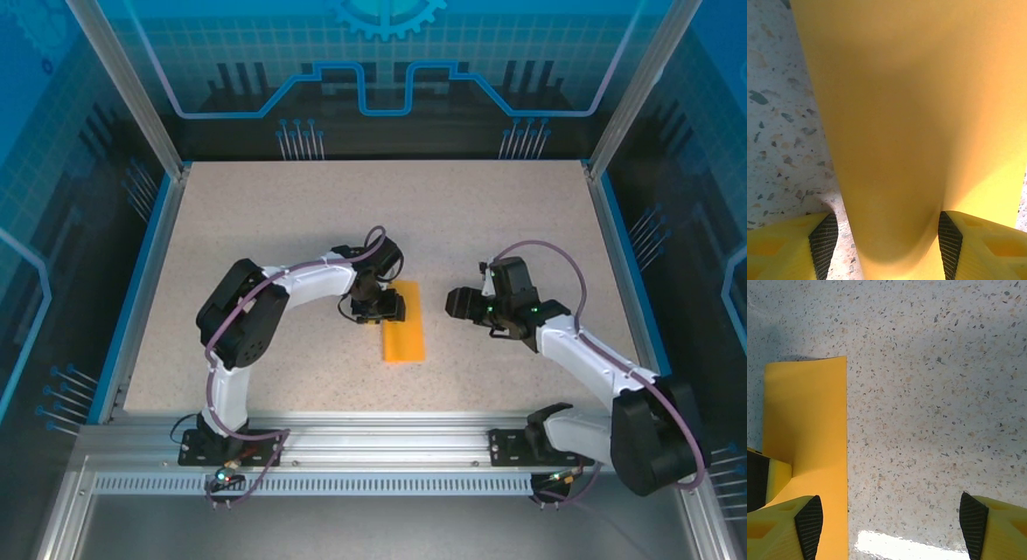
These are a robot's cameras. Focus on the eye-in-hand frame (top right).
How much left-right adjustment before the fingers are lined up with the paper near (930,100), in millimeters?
right 15 mm

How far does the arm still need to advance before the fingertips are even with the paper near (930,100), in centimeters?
0.9 cm

